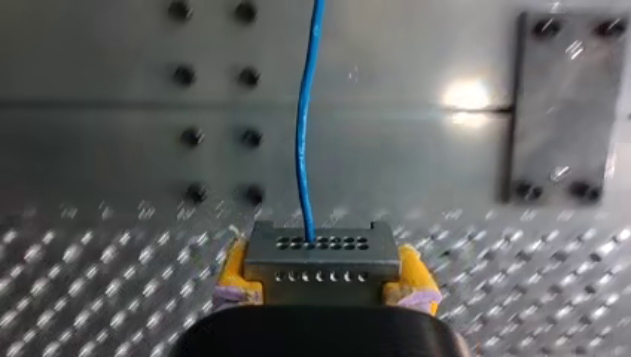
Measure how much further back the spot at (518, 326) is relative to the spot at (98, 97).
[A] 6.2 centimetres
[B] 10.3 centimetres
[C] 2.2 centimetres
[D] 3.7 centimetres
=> D
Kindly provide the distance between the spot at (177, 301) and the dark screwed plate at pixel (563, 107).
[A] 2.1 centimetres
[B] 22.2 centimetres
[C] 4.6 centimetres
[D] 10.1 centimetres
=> B
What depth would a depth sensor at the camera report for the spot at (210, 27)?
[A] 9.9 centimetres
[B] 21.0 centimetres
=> B
